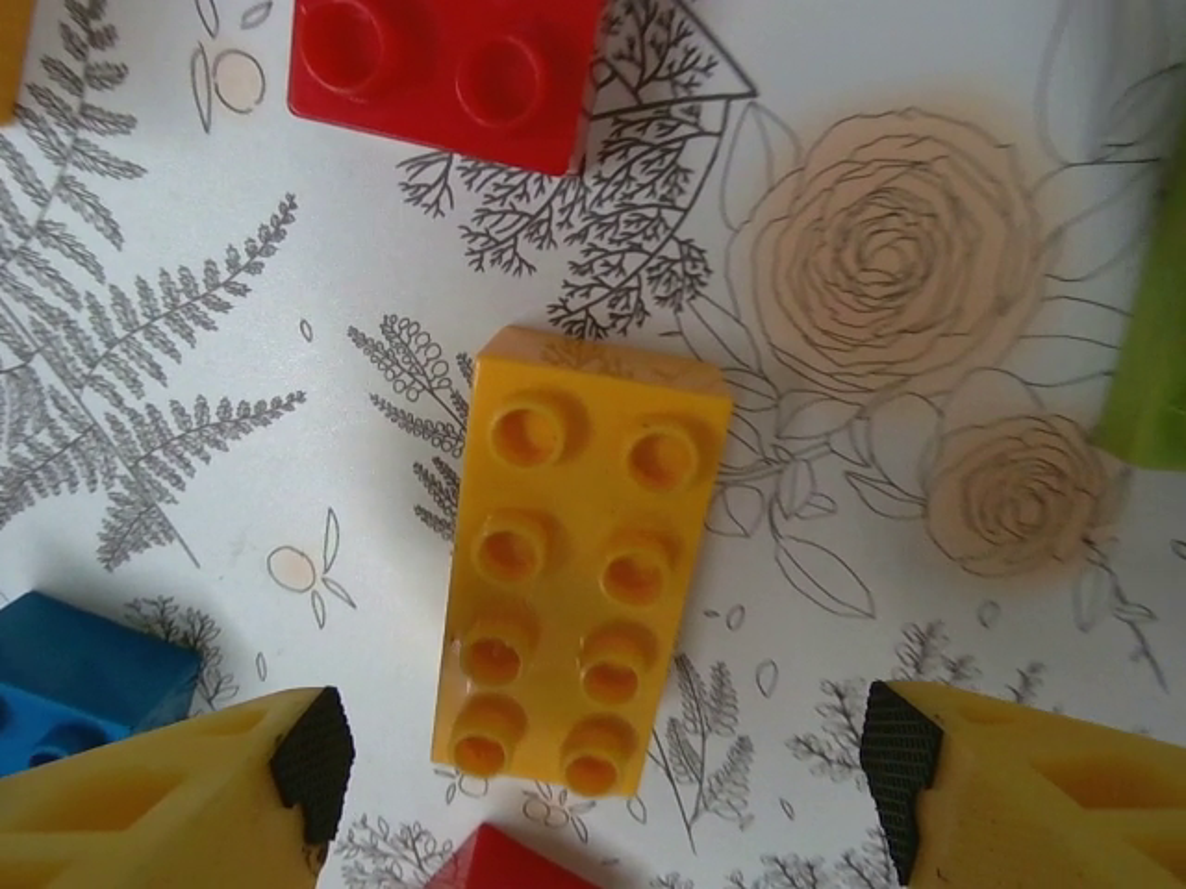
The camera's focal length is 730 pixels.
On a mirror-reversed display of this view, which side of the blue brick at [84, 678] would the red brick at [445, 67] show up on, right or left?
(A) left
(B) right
A
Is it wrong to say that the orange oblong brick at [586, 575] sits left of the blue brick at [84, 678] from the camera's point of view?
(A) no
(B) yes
B
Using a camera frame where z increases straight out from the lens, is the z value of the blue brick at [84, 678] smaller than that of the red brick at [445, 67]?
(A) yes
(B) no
B
